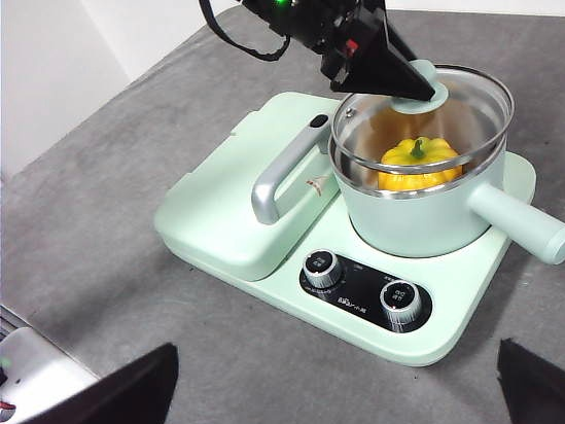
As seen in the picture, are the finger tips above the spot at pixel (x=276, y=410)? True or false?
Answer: true
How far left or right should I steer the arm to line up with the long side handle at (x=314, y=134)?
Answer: 2.4cm left
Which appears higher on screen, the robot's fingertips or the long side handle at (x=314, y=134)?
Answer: the long side handle at (x=314, y=134)
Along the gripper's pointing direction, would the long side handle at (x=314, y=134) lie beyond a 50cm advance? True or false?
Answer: false
